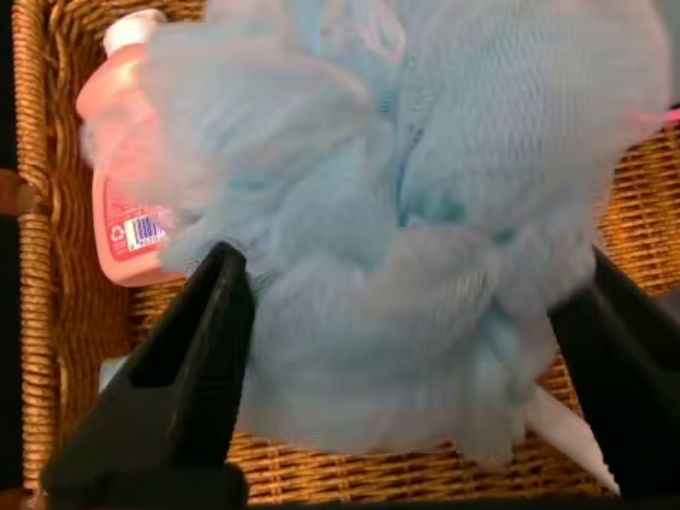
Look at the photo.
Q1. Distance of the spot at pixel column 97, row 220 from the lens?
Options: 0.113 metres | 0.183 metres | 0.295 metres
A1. 0.183 metres

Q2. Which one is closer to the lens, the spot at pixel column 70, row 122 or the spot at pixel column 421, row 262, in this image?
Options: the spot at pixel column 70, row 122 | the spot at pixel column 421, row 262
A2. the spot at pixel column 421, row 262

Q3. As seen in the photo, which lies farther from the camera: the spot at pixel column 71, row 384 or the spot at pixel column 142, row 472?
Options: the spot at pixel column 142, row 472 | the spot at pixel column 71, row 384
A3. the spot at pixel column 71, row 384

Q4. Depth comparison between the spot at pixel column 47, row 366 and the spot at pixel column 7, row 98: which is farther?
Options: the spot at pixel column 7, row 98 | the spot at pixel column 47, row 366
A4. the spot at pixel column 7, row 98

